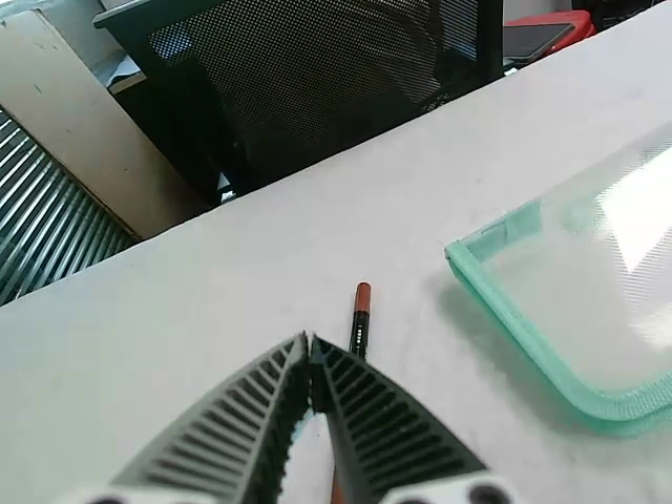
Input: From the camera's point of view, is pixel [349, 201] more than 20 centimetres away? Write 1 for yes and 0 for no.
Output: 1
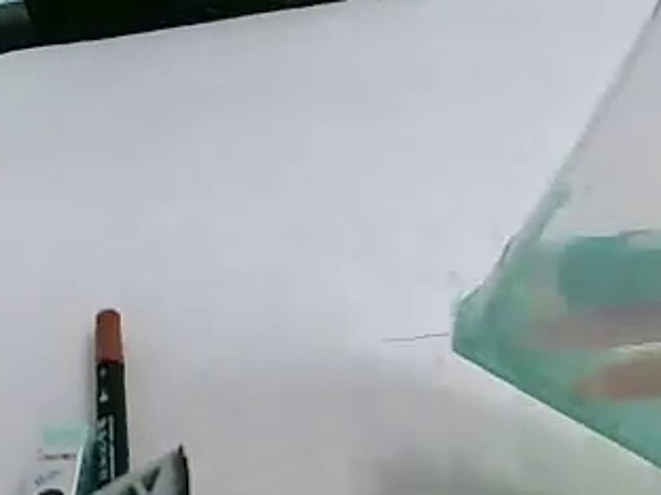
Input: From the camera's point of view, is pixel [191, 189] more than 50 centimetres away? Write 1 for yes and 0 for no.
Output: 0
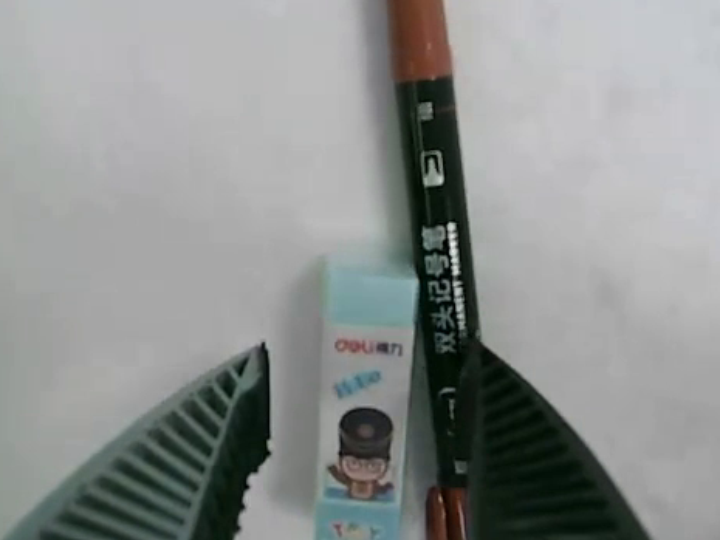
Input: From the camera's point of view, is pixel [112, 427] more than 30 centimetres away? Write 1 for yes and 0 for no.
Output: 0
